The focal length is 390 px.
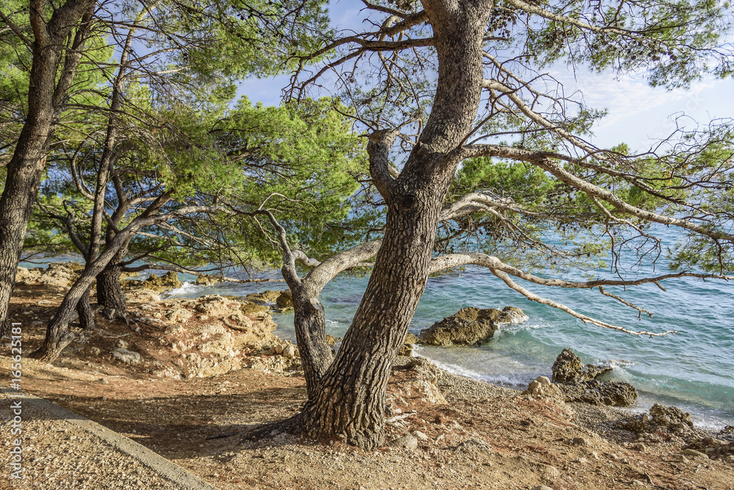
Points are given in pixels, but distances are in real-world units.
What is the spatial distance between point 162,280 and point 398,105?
14.9 meters

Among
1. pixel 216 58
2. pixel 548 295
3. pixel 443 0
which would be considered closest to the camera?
pixel 443 0

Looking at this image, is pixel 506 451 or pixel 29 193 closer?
pixel 506 451

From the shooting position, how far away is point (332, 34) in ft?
16.1

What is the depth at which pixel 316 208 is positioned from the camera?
22.5 feet

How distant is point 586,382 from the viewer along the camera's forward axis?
315 inches

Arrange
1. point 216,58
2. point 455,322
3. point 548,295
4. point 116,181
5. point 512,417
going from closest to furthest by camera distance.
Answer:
point 512,417, point 216,58, point 116,181, point 455,322, point 548,295

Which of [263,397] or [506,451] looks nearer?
[506,451]

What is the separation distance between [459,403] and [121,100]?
21.7 ft

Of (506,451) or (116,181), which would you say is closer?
(506,451)

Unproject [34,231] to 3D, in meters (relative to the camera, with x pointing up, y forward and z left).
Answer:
(0.30, 8.57, 7.32)

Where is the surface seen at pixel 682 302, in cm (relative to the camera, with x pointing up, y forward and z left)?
(-210, 1420, -1149)

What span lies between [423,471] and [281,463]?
3.54 feet

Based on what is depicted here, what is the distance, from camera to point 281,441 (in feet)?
10.4

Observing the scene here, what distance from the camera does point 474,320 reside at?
11.8 metres

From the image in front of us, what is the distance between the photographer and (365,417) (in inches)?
126

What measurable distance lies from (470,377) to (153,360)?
629 cm

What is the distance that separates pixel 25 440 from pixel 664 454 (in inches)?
259

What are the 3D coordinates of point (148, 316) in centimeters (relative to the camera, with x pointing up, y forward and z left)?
(-142, 773, 433)

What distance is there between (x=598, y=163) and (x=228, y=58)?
4.97 m

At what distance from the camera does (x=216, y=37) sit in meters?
5.34

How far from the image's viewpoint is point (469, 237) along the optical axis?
618 cm

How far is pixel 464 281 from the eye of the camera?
18203 millimetres
